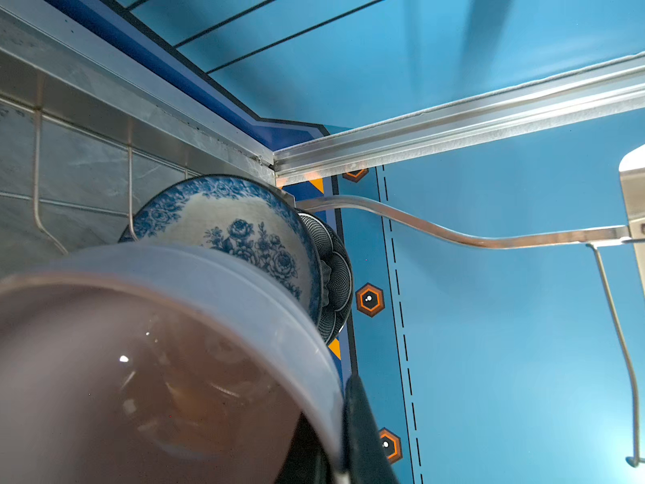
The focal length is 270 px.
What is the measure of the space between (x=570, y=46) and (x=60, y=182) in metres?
0.449

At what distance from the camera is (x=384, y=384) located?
40.1 cm

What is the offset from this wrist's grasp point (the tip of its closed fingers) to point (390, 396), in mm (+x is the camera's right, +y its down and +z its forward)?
(94, 162, 301)

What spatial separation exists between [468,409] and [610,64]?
428mm

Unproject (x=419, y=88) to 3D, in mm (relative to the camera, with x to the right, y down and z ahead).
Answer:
(116, -170, 313)

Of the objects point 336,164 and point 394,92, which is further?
point 336,164

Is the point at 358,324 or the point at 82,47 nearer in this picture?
the point at 82,47

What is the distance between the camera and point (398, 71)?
282 mm

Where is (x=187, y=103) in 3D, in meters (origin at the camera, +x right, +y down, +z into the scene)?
(-0.135, -0.130, 0.280)

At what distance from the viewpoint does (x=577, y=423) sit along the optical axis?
0.316 metres

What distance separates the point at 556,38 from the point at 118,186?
1.334 ft

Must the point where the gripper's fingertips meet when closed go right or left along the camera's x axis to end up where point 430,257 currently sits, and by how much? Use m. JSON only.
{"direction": "right", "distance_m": 0.151}

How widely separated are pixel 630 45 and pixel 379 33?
0.281m

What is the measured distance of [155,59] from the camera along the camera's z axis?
0.785 feet

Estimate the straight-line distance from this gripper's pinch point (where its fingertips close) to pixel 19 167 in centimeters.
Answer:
18.9

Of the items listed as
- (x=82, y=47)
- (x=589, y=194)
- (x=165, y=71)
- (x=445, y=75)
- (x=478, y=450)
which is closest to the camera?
(x=82, y=47)

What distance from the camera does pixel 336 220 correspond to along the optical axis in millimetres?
438

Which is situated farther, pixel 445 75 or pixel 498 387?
pixel 498 387

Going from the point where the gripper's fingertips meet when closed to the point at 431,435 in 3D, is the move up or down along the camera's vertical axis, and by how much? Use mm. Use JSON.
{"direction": "down", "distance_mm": 203}

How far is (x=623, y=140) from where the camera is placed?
1.001 feet

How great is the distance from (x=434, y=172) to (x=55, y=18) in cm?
39.5

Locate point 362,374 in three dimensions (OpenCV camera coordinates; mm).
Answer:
(62, 188, 413)

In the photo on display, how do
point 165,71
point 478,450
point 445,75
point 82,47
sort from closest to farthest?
point 82,47 → point 165,71 → point 445,75 → point 478,450

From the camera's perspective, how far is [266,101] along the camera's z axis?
0.317 metres

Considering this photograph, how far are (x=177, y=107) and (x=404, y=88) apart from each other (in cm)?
24.4

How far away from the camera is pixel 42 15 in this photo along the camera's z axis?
0.580ft

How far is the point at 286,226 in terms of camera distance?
164 millimetres
